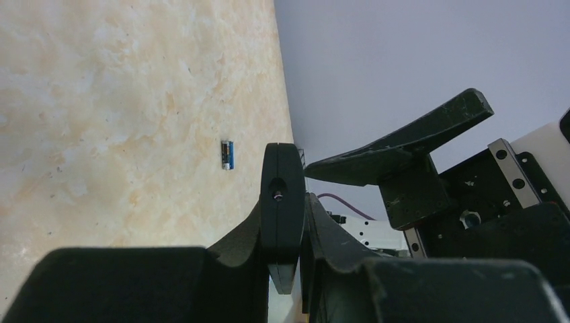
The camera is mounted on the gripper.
What's the depth of the surface at (399,59) in this frame in metres? Answer: 0.670 m
Compute the depth of the surface at (342,14) in camera coordinates. In metres, please. Answer: 0.659 m
Which sits further from the lens, the surface at (262,25) or the surface at (287,84)? Answer: the surface at (287,84)
Which of the surface at (164,240) and the surface at (17,79) is the camera farther from? Answer: the surface at (164,240)
Calculate the distance from the surface at (287,84) to the surface at (342,14). In metres, please. Answer: 0.212 m
Work out how far the surface at (378,35) is from the camera's viewpoint. In metres, please. Answer: 0.660 m
Now find how far the surface at (399,59) is from the surface at (378,35). In metres, please. Answer: 0.075 m
